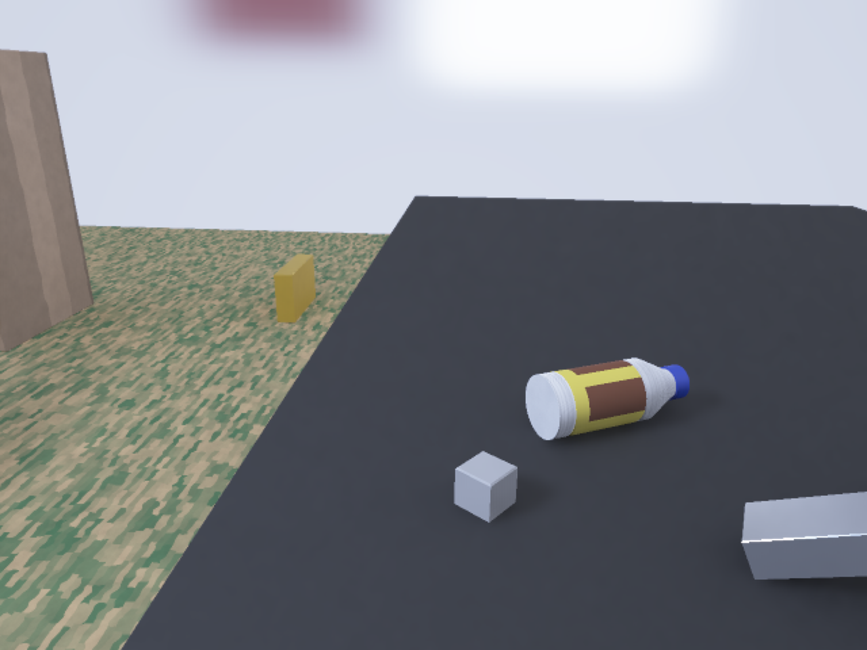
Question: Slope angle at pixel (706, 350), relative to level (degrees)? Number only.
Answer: 0

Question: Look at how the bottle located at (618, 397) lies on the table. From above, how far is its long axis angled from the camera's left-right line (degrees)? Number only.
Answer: 22

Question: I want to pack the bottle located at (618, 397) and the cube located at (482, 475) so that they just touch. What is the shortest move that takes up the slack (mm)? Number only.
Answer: 77

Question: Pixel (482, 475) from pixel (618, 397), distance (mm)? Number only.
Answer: 154

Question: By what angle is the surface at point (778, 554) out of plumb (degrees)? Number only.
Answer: 0

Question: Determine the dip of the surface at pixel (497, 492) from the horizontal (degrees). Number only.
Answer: 89

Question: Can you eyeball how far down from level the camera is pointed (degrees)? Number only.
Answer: 21

